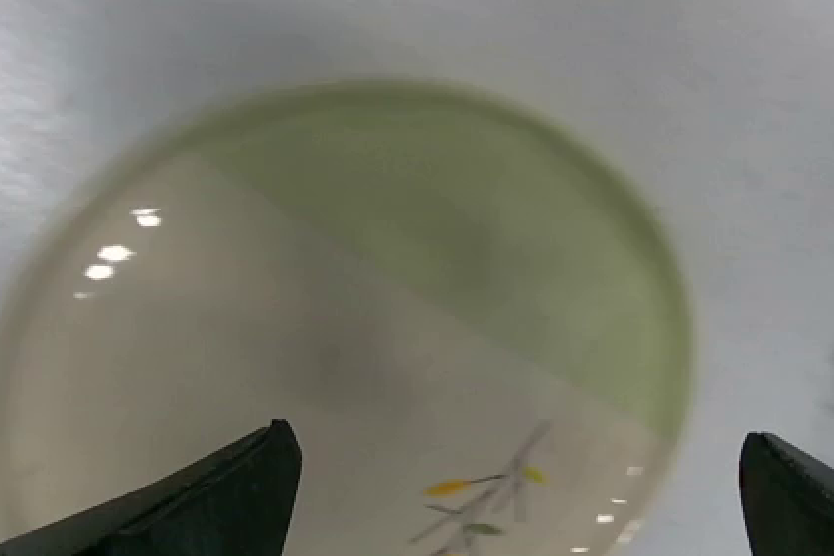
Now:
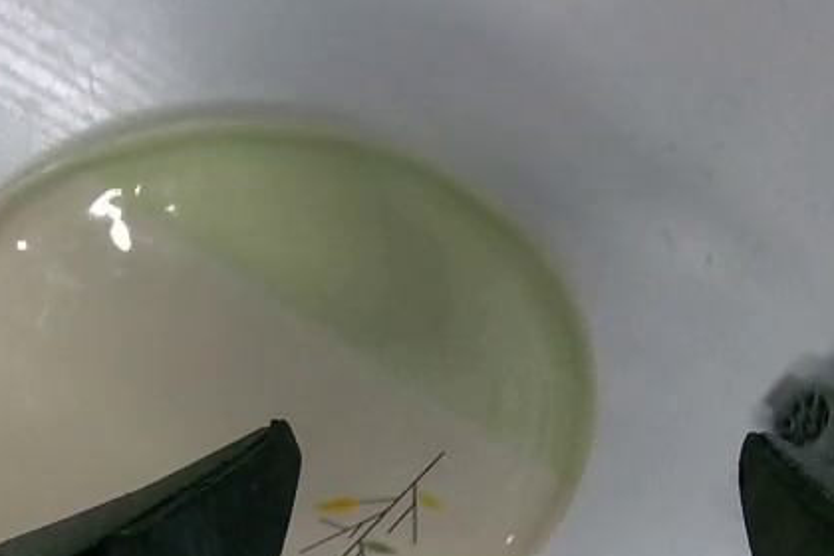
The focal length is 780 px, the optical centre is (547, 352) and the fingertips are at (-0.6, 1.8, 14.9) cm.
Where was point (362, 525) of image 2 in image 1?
[468, 507]
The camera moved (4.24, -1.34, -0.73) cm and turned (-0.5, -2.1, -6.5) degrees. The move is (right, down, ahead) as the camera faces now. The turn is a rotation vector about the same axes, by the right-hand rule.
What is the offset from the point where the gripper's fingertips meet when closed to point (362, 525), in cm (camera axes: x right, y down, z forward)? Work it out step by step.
Same point in image 1: (468, 507)
Lens distortion: small
Corrected for the turn = (468, 507) rotated by (0.5, 2.1, 6.5) degrees = (480, 491)
Disparity in x = 480 - 362 = 118 px
Pixels from centre = 480 - 547 = -67 px
Depth = (focal length * move right - pixels from centre * move ahead) / disparity = (780 * 4.24 - (-67) * (-0.73)) / 118 = (3307.2 - 48.91) / 118 = 3258.29 / 118 = 27.6 cm
Right of the camera = (x - centre x) * depth / focal length = (362 - 547) * 27.6 / 780 = -6.5 cm
Down from the camera = (y - centre y) * depth / focal length = (525 - 352) * 27.6 / 780 = 6.1 cm
From the fingertips = (right, down, depth) - fingertips = (-6.5, 6.1, 27.6) - (-0.6, 1.8, 14.9) = (-5.9, 4.3, 12.7) cm
Would the fingertips close on that exact spot? no
